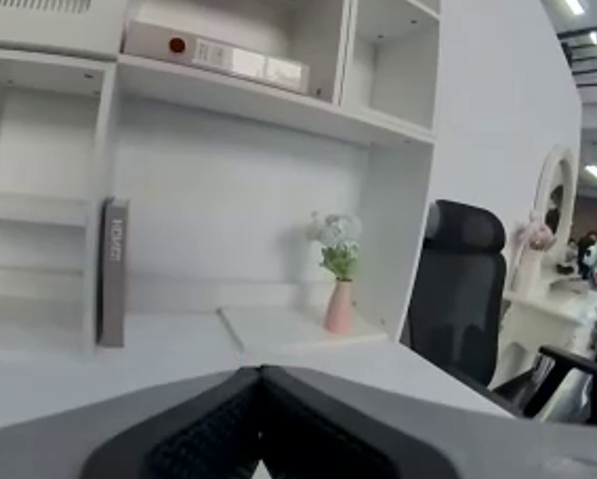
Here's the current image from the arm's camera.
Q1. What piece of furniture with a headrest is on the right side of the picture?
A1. A black office chair

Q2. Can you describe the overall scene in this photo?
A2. A white desk with built-in shelves holds a vase of white flowers, an upright grey book and a box-like item on an upper shelf. To the right are a black office chair and a white table with a mirror, in what looks like a large indoor room. Dark gripper parts show at the bottom edge.

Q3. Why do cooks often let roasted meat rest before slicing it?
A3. Resting helps the meat hold on to its juices when it is cut.

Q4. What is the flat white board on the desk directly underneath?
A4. A pink vase with flowers

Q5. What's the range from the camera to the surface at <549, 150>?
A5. 1.593 metres.

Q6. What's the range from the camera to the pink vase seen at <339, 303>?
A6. I'd say 0.786 metres.

